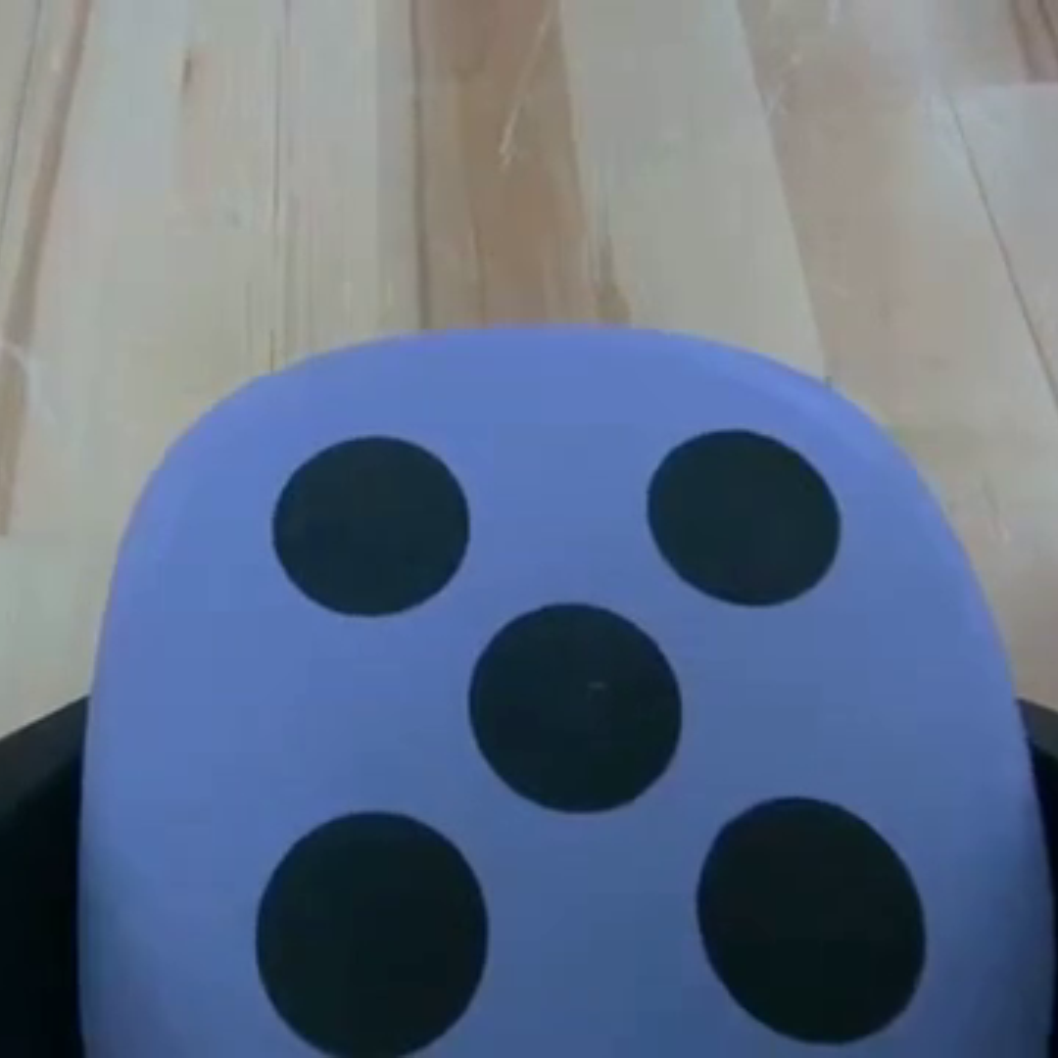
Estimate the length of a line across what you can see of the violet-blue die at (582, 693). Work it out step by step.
Physical size ≈ 7.1 cm
Edge pixels: (95, 693), (1012, 693)
Apparent size = 1012 − 95 = 917 px
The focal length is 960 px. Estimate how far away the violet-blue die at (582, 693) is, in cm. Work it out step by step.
Depth = focal length × physical size / apparent size = 960 × 7.1 / 917 = 7.4 cm
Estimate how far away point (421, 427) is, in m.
0.079
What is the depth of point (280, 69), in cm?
21.8
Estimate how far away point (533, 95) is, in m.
0.216
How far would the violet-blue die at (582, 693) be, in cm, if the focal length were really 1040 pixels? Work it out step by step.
Depth = focal length × physical size / apparent size = 1040 × 7.1 / 917 = 8.1 cm
